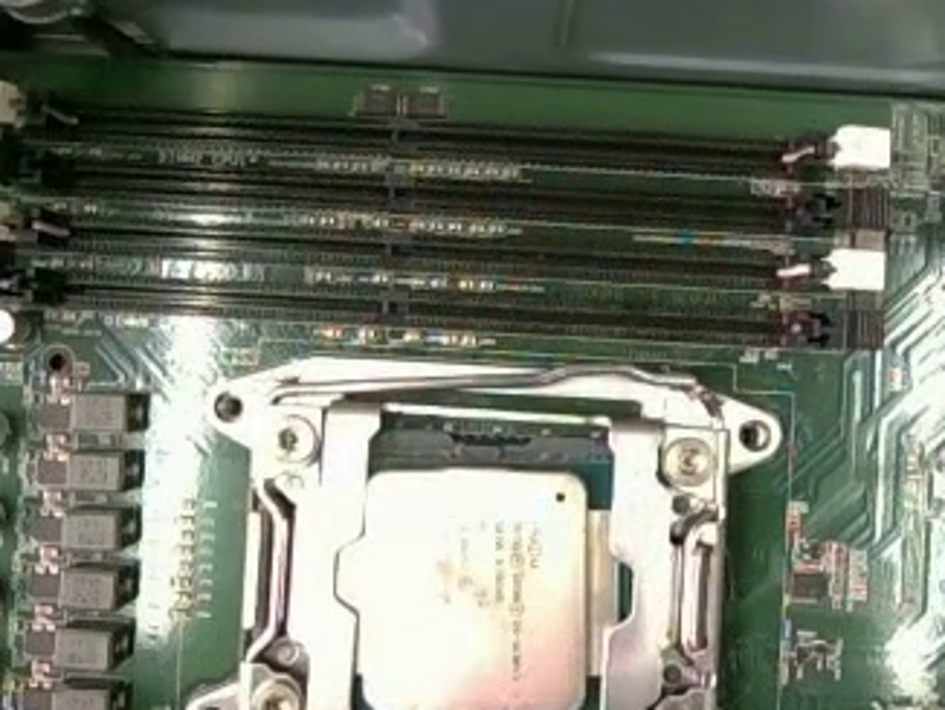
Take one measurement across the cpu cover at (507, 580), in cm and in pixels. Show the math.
Real size ≈ 8.2 cm
Opposite edges: (248, 568), (720, 590)
Size in the image = sqrt((720 - 248)^2 + (590 - 568)^2) = 473 px
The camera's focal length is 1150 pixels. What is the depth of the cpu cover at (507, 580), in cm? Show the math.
Distance = focal length * real size / size in the image = 1150 * 8.2 / 473 = 19.9 cm
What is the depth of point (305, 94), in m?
0.209
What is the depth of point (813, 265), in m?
0.196
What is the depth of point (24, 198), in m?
0.203
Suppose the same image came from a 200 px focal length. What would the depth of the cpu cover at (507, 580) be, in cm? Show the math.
Distance = focal length * real size / size in the image = 200 * 8.2 / 473 = 3.5 cm
